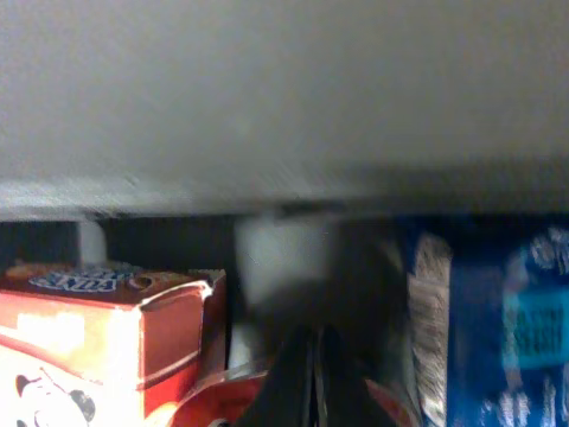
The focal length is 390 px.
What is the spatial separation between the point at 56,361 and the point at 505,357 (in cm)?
12.2

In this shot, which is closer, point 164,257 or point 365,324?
point 365,324

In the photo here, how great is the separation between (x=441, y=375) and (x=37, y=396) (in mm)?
115

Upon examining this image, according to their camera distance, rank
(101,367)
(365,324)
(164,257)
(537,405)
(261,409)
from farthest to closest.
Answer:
(164,257) → (365,324) → (101,367) → (537,405) → (261,409)

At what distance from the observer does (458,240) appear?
3.76 inches

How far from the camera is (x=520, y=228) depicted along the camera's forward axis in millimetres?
90

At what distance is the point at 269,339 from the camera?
145 millimetres

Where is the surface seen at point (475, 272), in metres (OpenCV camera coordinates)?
(0.047, 0.014, 0.091)

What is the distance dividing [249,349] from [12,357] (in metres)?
0.074

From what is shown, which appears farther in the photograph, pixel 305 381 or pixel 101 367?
pixel 101 367

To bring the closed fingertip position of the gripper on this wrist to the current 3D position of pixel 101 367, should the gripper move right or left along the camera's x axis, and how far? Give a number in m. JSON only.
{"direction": "left", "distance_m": 0.056}

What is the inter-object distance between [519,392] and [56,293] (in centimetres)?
12.8

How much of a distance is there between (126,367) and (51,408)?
3.0 centimetres

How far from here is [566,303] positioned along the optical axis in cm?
8.8

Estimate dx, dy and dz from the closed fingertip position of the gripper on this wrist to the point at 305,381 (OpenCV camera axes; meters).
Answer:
(-0.002, -0.005, -0.027)

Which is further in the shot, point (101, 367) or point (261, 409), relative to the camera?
point (101, 367)

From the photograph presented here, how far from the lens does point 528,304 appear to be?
8.7 centimetres

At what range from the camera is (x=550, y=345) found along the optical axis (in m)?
0.087

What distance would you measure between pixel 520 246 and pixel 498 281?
0.010m

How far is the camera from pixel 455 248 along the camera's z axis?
0.309 ft

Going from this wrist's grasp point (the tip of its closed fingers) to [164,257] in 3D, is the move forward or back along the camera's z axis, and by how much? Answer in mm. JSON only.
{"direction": "forward", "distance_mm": 62}

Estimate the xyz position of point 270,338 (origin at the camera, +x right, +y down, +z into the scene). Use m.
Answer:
(-0.005, 0.047, 0.145)

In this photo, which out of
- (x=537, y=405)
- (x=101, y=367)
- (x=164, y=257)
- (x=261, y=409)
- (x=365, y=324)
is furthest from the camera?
(x=164, y=257)

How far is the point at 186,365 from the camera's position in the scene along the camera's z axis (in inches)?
4.71

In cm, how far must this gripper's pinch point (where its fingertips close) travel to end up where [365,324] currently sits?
4.7

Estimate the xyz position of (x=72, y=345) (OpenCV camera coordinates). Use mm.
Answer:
(-60, 38, 112)

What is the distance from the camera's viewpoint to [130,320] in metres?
0.106
